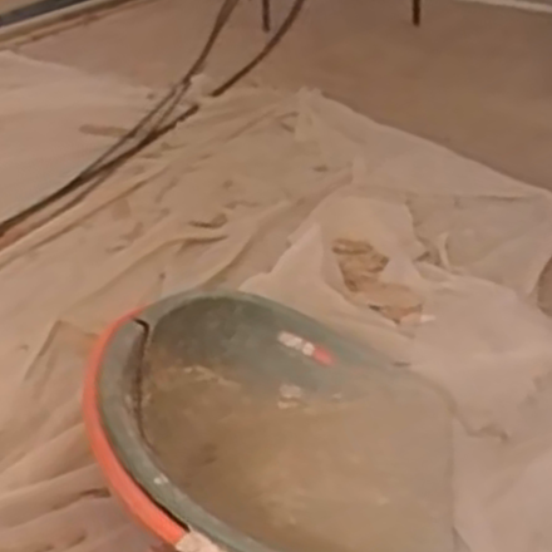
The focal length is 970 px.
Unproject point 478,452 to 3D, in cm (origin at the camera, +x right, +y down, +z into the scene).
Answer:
(24.6, 21.4, 115.2)

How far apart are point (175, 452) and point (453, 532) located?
354 mm

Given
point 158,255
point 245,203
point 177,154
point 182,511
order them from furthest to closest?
point 177,154, point 245,203, point 158,255, point 182,511

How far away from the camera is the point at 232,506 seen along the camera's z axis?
110.5 centimetres

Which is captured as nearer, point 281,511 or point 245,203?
point 281,511

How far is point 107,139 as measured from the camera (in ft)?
7.199

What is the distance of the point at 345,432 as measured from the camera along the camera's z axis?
1.182 meters

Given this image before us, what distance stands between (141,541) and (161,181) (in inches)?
39.28

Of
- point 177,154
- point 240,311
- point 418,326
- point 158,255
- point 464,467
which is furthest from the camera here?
point 177,154

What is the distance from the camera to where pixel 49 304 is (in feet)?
5.005

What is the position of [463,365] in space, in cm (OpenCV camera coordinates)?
(25.9, 12.3, 132.3)

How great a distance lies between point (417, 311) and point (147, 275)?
436 mm

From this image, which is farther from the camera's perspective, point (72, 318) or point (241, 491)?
point (72, 318)

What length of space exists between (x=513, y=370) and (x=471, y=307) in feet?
0.532

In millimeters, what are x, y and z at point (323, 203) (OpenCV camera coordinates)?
(87, -130, 1801)

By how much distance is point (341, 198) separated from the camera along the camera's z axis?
5.985 feet

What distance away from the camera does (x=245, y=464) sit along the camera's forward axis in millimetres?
1173

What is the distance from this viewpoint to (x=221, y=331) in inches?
49.01

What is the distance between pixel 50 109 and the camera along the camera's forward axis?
2.349 meters

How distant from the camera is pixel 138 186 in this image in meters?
1.917

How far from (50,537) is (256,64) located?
1.846m

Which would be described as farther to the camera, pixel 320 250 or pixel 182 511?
pixel 320 250
